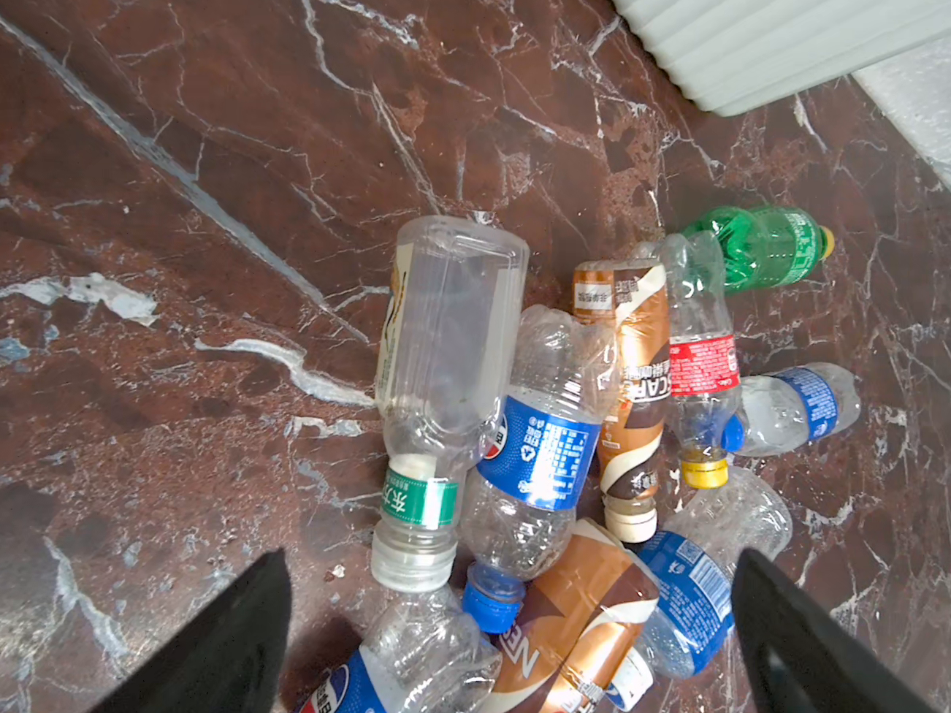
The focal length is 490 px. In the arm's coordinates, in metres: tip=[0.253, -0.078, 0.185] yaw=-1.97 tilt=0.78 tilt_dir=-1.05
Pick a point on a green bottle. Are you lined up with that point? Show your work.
Green bottle: pixel (773, 240)
Where the gripper would land if lowered straight down: (320, 454)
Gap right in the picture ≈ 0.295 m
Gap up in the picture ≈ 0.123 m
Picture right, in the arm's axes = (cos(yaw), sin(yaw)) = (cos(-1.97), sin(-1.97)) = (-0.389, -0.921)
Picture up, in the arm's axes = (-sin(yaw), cos(yaw)) = (0.921, -0.389)
Move = gap right × picture right + gap up × picture up = 0.295 × (-0.389, -0.921) + 0.123 × (0.921, -0.389) = (-0.001, -0.320) m
New position = tip + move = (0.253, -0.078) + (-0.001, -0.320) = (0.252, -0.398) m
Length of the move = √((-0.001)² + (-0.320)²) = 0.320 m
Lined up (within 0.02 m)? 0.320 ≥ 0.02, so no
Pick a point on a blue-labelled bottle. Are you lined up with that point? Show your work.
Blue-labelled bottle: pixel (524, 483)
Where the gripper would land if lowered straight down: (320, 454)
Gap right in the picture ≈ 0.085 m
Gap up in the picture ≈ -0.013 m
Picture right, in the arm's axes = (cos(yaw), sin(yaw)) = (cos(-1.97), sin(-1.97)) = (-0.389, -0.921)
Picture up, in the arm's axes = (-sin(yaw), cos(yaw)) = (0.921, -0.389)
Move = gap right × picture right + gap up × picture up = 0.085 × (-0.389, -0.921) + (-0.013) × (0.921, -0.389) = (-0.045, -0.073) m
New position = tip + move = (0.253, -0.078) + (-0.045, -0.073) = (0.208, -0.151) m
Length of the move = √((-0.045)² + (-0.073)²) = 0.086 m
Lined up (within 0.02 m)? 0.086 ≥ 0.02, so no
